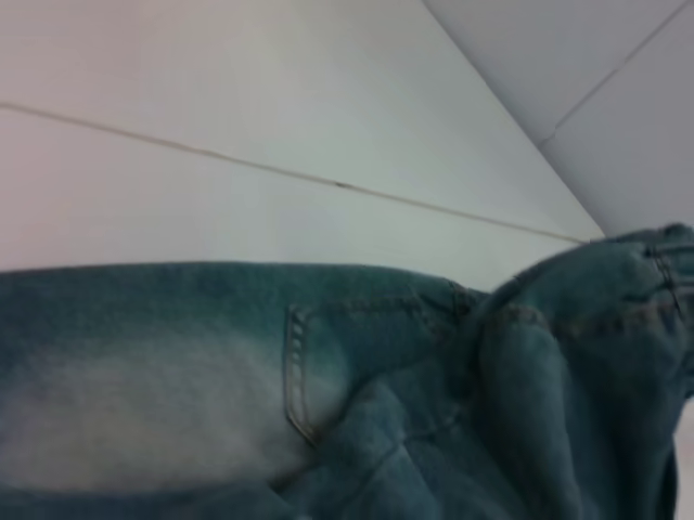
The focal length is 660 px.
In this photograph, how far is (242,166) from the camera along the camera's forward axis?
0.39 m

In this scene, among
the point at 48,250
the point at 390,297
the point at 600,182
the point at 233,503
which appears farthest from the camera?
the point at 600,182

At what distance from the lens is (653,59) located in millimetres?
774

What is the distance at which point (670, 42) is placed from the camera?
76.3cm

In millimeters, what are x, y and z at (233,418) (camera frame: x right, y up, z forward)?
(-41, -60, 255)

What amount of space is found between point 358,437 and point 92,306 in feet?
0.37

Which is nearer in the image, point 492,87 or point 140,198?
point 140,198

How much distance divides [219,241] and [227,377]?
0.283 ft

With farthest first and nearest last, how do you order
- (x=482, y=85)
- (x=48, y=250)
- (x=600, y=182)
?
1. (x=482, y=85)
2. (x=600, y=182)
3. (x=48, y=250)

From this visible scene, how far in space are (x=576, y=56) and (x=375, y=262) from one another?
57.0 centimetres

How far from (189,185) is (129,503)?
7.11 inches

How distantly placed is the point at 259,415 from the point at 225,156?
6.95 inches

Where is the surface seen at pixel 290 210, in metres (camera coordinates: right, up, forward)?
(-0.030, 0.032, 0.390)

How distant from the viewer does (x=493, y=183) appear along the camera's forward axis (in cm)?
66.2

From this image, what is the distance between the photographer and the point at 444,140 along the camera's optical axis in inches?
25.87

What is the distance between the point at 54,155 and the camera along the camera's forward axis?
29.8 cm

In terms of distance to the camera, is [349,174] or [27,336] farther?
[349,174]

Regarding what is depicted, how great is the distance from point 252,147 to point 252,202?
0.06m

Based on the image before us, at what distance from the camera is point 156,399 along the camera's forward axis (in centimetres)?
23.9

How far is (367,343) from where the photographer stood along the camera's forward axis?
13.20 inches

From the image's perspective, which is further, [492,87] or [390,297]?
[492,87]

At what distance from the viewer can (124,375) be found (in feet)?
0.78

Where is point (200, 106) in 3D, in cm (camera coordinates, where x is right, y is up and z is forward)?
(-8.6, 9.7, 40.7)
